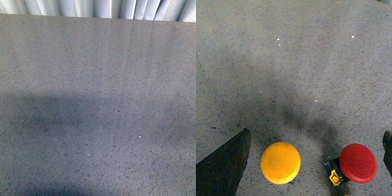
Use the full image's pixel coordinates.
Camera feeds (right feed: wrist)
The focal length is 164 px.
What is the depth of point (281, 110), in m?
0.263
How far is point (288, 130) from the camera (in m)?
0.245
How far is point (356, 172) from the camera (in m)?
0.152
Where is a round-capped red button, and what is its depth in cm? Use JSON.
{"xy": [358, 163], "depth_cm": 15.7}
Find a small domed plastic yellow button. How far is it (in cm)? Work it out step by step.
Position in the image: (281, 163)
Opposite edges: (280, 141), (280, 184)
Size in the image = 184 - 141 = 43 px
True size ≈ 3.8 cm
Distance = focal length * true size / size in the image = 164 * 3.8 / 43 = 14.5 cm
